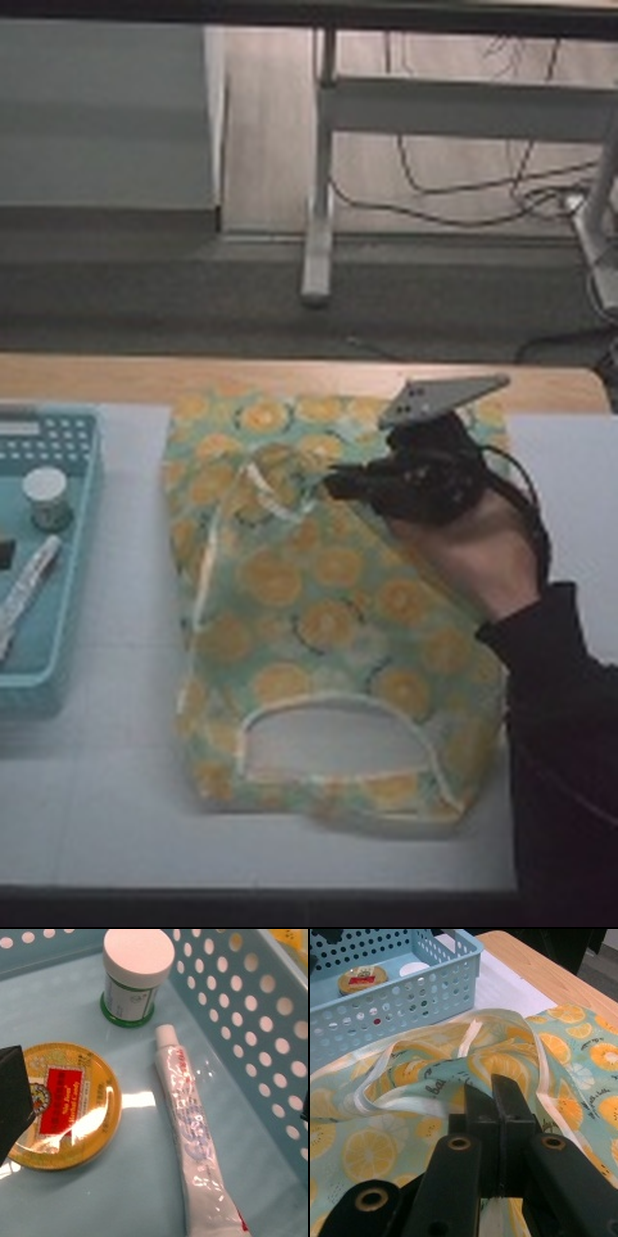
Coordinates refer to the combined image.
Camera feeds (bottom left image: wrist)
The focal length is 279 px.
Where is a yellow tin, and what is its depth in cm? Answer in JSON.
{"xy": [69, 1105], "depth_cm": 14.7}
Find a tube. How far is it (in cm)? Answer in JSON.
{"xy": [190, 1141], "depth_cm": 15.6}
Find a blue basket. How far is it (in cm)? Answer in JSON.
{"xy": [286, 1077], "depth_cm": 15.4}
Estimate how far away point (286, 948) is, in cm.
20.2
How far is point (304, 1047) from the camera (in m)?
0.138
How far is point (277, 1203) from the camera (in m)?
0.169
